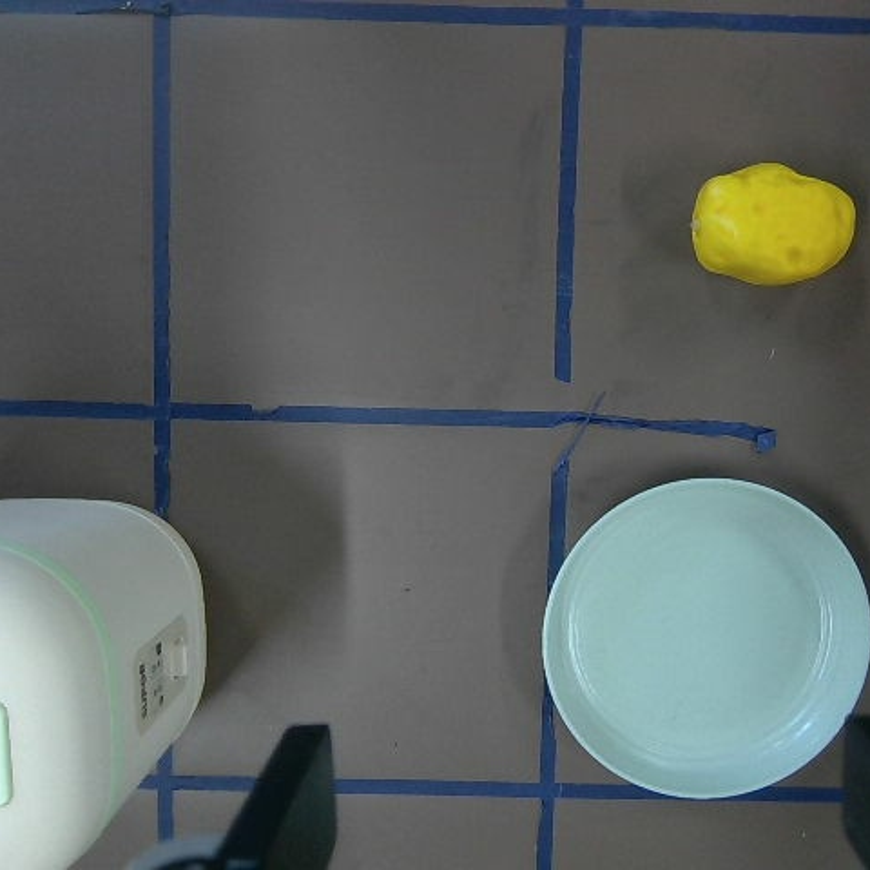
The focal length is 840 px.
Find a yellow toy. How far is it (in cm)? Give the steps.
Location: (773, 223)
Endpoints: (691, 223), (856, 223)
Apparent span = 856 − 691 = 165 px
Real span ≈ 9.0 cm
Distance from the camera = focal length × real span ÷ apparent span = 840 × 9.0 ÷ 165 = 45.8 cm
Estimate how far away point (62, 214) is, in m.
0.502
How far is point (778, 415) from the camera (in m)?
0.516
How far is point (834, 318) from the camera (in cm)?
51.1
